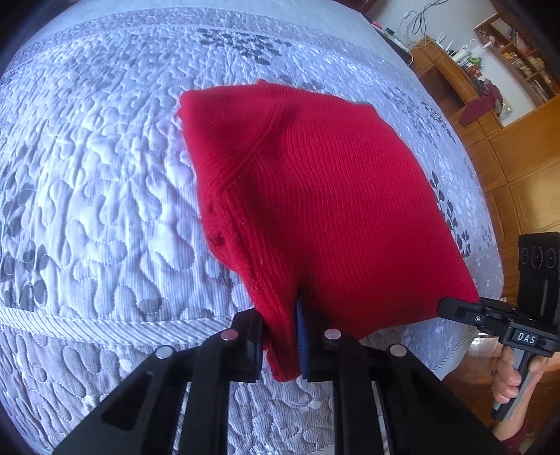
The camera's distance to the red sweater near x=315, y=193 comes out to 0.146 meters.
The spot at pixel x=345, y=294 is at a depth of 0.132 meters.
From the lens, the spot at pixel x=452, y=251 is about 0.149 meters away.
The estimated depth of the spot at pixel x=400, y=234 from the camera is 0.155 meters.
